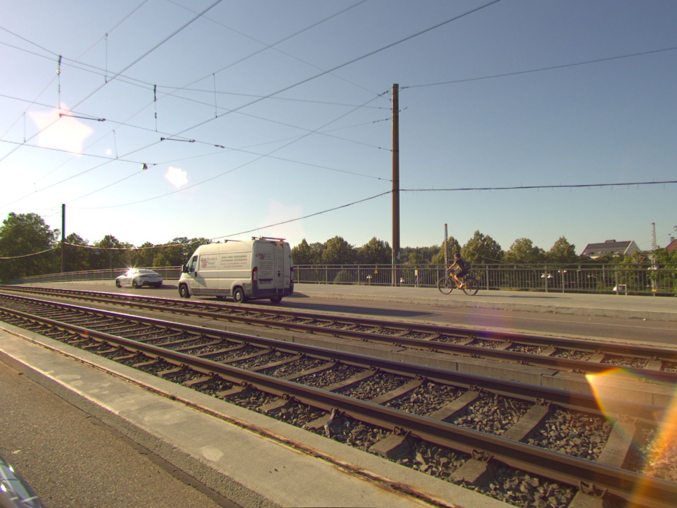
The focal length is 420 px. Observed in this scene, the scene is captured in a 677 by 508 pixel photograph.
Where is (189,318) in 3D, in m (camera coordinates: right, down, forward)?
(-3.45, 1.45, 9.70)

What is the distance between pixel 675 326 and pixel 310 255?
11013mm

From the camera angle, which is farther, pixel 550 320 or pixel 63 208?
pixel 63 208

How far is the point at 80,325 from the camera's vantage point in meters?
9.86

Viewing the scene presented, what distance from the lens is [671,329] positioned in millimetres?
9889

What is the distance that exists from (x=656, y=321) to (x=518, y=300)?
450cm

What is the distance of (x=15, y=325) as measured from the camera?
9817 mm

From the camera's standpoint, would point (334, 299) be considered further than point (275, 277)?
Yes

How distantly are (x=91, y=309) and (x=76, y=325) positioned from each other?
146 inches

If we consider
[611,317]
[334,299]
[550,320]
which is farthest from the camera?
[334,299]

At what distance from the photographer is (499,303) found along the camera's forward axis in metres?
15.4

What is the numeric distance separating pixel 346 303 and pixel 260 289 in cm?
401

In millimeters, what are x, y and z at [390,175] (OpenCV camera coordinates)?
(2975, -4389, 24209)

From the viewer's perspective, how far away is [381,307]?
50.7 feet

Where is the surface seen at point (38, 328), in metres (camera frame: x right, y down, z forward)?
(-6.61, 1.59, 9.18)

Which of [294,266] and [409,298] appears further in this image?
[409,298]

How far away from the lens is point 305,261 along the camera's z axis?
52.3 feet

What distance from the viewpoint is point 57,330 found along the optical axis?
8757 mm

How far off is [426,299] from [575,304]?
5.34 metres

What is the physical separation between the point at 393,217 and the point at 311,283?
9570 mm

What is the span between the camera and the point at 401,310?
14.5m

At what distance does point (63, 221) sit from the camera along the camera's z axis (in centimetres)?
6179

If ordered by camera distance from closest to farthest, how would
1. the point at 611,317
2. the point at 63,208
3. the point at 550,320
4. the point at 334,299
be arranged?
the point at 550,320
the point at 611,317
the point at 334,299
the point at 63,208
